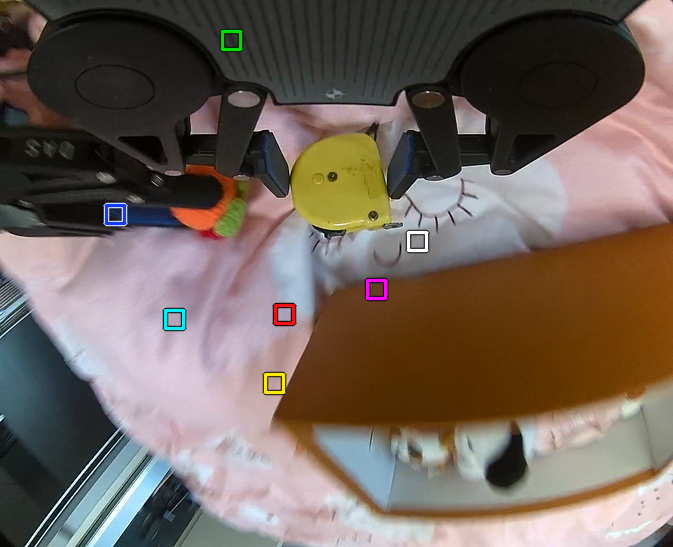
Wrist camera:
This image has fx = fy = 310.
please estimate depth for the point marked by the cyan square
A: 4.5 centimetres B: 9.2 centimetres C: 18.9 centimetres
C
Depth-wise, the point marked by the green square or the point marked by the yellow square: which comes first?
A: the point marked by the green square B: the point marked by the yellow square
A
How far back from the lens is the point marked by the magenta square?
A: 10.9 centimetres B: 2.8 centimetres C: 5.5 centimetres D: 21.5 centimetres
D
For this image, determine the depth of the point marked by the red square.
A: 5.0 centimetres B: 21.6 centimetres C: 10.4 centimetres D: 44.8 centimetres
B
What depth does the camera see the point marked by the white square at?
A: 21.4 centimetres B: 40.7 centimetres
A
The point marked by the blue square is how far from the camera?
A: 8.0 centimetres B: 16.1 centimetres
B
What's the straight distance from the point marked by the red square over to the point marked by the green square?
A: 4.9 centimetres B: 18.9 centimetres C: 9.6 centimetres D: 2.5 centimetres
B
